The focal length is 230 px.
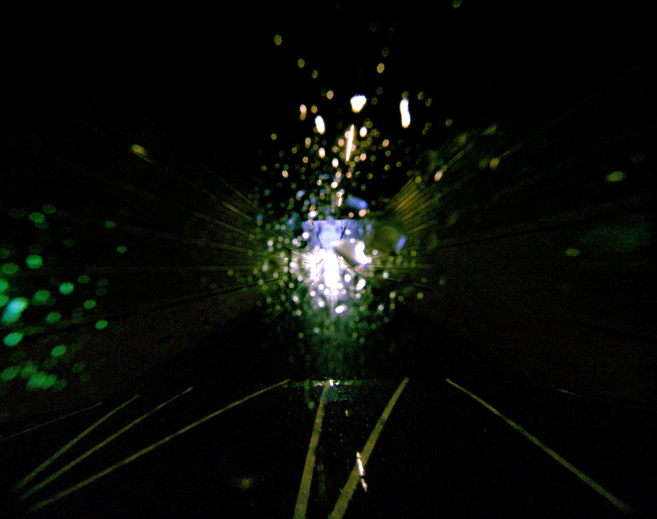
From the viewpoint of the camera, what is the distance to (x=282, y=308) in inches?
304

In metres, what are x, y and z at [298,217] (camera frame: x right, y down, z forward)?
(-2.43, -3.51, 18.13)

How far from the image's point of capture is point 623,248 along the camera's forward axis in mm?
1798

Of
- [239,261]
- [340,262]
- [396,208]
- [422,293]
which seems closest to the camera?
[422,293]

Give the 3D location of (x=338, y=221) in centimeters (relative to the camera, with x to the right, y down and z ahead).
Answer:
(72, -326, 1835)

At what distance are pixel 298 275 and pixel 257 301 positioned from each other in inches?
390

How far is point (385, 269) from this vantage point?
9.81 m

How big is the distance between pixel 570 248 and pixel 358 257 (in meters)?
17.6

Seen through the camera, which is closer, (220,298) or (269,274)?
(220,298)

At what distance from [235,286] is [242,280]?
1.57 ft

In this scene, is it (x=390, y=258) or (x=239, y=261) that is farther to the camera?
(x=390, y=258)

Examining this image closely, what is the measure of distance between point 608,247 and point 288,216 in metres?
12.8

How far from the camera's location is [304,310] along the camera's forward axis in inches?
295

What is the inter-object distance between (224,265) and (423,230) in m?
4.91

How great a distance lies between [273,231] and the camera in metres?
10.1

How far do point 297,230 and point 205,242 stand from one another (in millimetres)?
12945

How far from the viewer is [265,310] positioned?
24.3 ft

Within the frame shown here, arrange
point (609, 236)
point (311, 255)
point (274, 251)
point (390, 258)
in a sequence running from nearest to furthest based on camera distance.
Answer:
point (609, 236) → point (390, 258) → point (274, 251) → point (311, 255)

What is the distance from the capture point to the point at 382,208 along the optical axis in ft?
34.4

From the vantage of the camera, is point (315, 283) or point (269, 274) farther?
point (315, 283)

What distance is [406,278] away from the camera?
7.13 meters

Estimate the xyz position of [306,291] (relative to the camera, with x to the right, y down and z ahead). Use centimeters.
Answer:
(-118, 148, 1164)

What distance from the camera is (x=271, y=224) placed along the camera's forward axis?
978 cm
